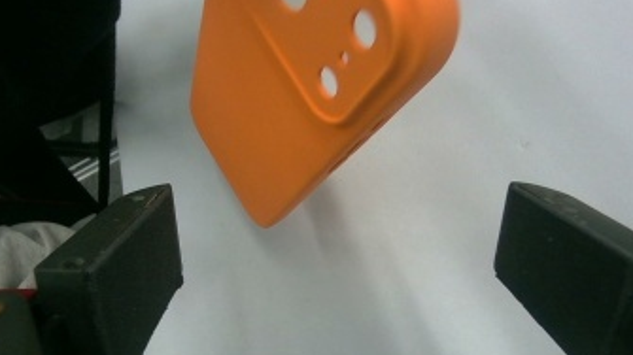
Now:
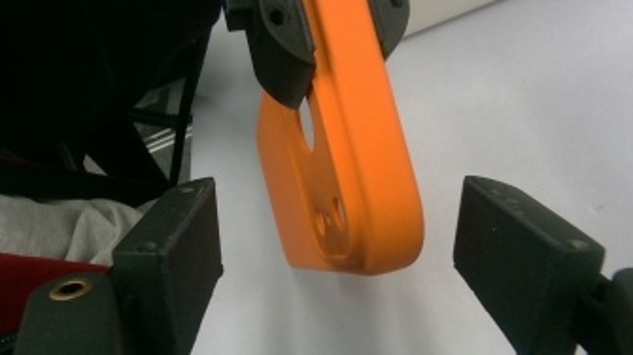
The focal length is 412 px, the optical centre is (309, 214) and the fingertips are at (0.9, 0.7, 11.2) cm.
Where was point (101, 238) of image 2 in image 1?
[28, 261]
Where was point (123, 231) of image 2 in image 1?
[52, 249]
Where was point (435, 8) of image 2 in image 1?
out of view
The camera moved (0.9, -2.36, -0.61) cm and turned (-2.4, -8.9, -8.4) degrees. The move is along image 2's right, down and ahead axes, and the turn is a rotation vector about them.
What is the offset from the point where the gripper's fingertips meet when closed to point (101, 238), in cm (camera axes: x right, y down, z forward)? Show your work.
Same point in image 1: (28, 261)
Lens distortion: small
Corrected for the turn = (28, 261) rotated by (2.4, 8.9, 8.4) degrees = (111, 207)
Disparity in y = 207 - 238 = -31 px
Pixels from centre = 207 - 214 = -7 px
Depth = (focal length * move down - pixels from centre * move ahead) / disparity = (412 * (-2.36) - (-7) * (-0.61)) / (-31) = (-972.32 - 4.27) / (-31) = -976.59 / (-31) = 31.5 cm
Right of the camera = (x - centre x) * depth / focal length = (101 - 309) * 31.5 / 412 = -15.9 cm
Down from the camera = (y - centre y) * depth / focal length = (238 - 214) * 31.5 / 412 = 1.8 cm
From the fingertips = (right, down, depth) - fingertips = (-15.9, 1.8, 31.5) - (0.9, 0.7, 11.2) = (-16.8, 1.1, 20.3) cm
Would closing now pinch that exact spot? no
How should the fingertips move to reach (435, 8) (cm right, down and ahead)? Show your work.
Same point in image 1: out of view, so can't triangulate
Estimated depth ~ 29.3 cm
Right of the camera ~ 9.1 cm
Down from the camera ~ -14.8 cm
From the fingertips = (right, down, depth) - fingertips = (9.1, -14.8, 29.3) - (0.9, 0.7, 11.2) = (8.2, -15.5, 18.1) cm
Would closing now pinch that exact spot? no
